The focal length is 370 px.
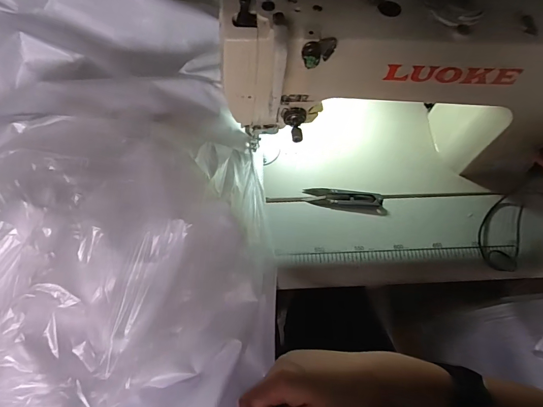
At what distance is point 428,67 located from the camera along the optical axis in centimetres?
34.4

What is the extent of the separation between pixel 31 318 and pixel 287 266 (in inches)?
10.74

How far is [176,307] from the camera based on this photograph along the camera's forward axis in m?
0.39

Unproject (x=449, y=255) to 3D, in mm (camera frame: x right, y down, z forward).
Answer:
(229, 67, 488)

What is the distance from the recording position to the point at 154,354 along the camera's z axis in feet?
1.28

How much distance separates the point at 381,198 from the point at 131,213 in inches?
12.48

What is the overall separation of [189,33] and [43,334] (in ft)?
1.40

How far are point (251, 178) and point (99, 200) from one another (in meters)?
0.20

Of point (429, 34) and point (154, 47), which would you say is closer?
point (429, 34)

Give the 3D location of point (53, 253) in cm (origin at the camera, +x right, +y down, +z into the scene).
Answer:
(-19.6, 4.5, 32.0)

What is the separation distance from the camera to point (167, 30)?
0.51 metres

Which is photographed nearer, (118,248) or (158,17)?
(118,248)

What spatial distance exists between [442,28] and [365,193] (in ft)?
0.73

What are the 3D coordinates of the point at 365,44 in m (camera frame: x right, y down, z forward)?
(0.082, -0.140, 0.329)

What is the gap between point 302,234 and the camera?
47.4cm

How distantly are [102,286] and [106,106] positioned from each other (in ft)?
0.66

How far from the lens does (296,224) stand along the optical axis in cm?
47.5

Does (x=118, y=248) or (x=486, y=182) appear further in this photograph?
(x=486, y=182)

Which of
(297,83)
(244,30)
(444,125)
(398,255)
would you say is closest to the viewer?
(244,30)

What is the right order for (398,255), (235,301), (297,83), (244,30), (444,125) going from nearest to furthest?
(244,30), (297,83), (235,301), (398,255), (444,125)

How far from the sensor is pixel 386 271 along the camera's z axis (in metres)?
0.48

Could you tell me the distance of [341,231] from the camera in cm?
48.2

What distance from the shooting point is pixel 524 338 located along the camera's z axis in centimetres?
63.4
